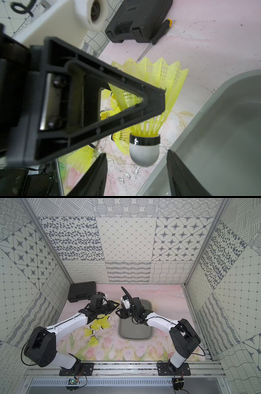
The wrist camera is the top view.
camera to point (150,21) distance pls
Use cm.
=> The camera is 34 centimeters from point (150,21).
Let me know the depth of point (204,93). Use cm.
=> Close to 22 centimeters.
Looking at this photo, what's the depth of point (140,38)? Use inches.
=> Its depth is about 15 inches.
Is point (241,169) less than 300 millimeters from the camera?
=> Yep.
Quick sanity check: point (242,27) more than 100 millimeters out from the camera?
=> Yep.
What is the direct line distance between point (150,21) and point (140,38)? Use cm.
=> Approximately 6 centimeters.
